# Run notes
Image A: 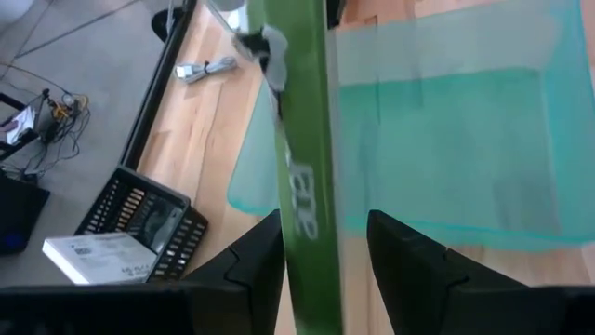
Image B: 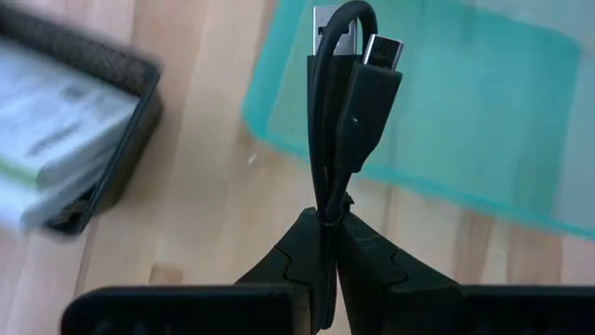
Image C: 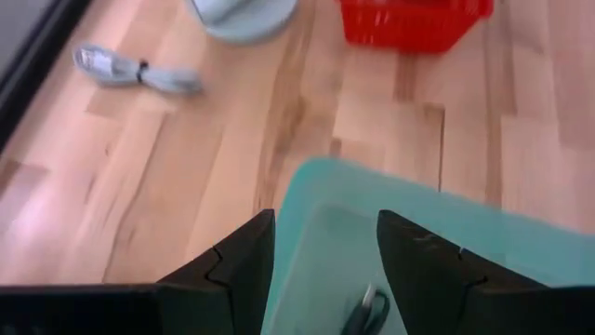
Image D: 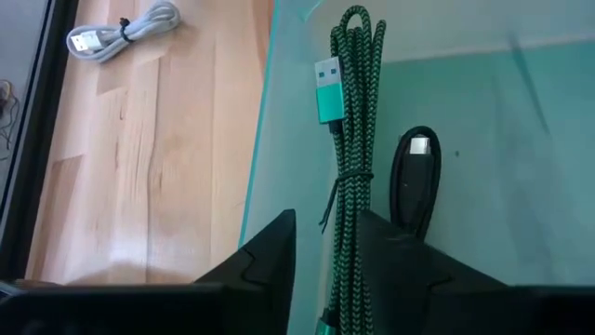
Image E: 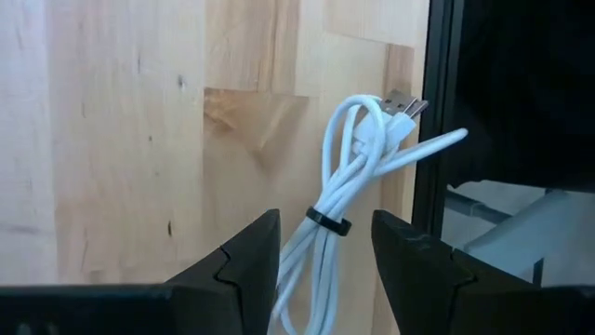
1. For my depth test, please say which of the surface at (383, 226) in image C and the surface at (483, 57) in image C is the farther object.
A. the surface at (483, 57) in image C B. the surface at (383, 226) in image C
A. the surface at (483, 57) in image C
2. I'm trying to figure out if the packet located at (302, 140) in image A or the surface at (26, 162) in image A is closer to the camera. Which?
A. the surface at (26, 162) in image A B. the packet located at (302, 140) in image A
B. the packet located at (302, 140) in image A
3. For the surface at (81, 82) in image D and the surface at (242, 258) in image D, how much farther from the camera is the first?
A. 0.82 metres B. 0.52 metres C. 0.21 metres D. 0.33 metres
C. 0.21 metres
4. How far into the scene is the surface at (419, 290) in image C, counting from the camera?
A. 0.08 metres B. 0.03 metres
A. 0.08 metres
